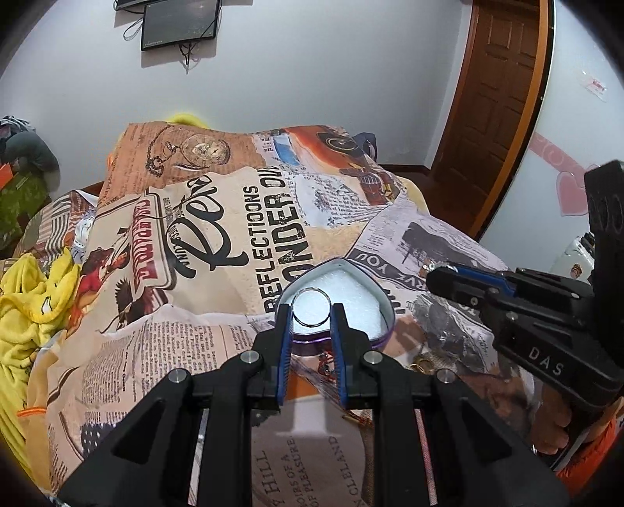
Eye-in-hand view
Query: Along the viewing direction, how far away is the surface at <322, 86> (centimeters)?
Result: Around 122.4 centimeters.
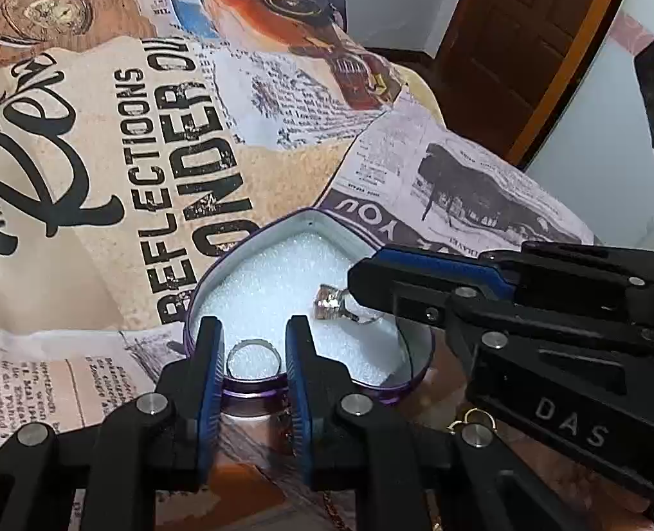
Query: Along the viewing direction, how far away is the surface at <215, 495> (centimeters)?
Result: Around 11.3 centimeters.
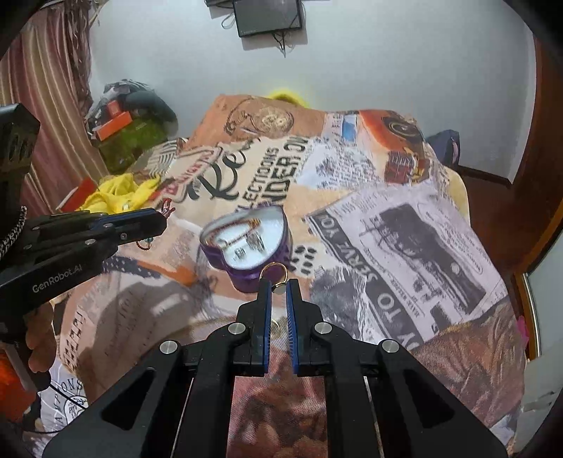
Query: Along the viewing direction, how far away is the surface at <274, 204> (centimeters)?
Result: Around 31.1 centimeters.
